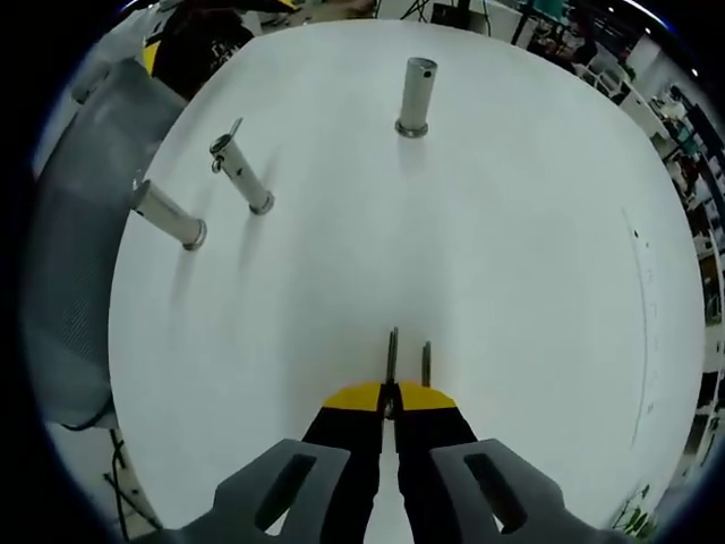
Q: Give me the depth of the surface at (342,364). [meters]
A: 0.122 m
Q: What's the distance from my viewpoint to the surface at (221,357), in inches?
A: 4.7 in
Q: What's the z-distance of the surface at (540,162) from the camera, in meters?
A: 0.164 m
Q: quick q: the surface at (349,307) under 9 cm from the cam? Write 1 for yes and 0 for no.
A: 0
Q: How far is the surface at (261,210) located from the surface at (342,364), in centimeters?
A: 10.9 cm
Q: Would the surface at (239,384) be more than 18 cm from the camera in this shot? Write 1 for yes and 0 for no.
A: 0
